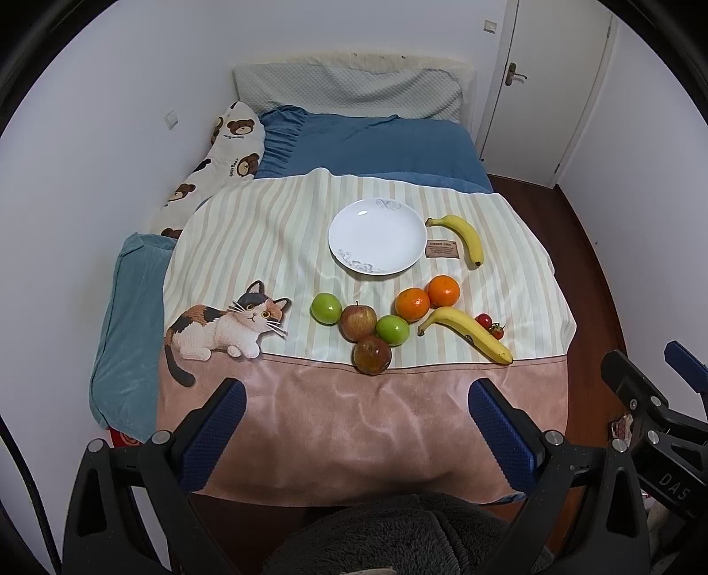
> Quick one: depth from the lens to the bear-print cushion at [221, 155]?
942 millimetres
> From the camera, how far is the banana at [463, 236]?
470 millimetres
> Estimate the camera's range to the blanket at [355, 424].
333 millimetres
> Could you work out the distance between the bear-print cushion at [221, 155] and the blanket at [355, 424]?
1161 millimetres
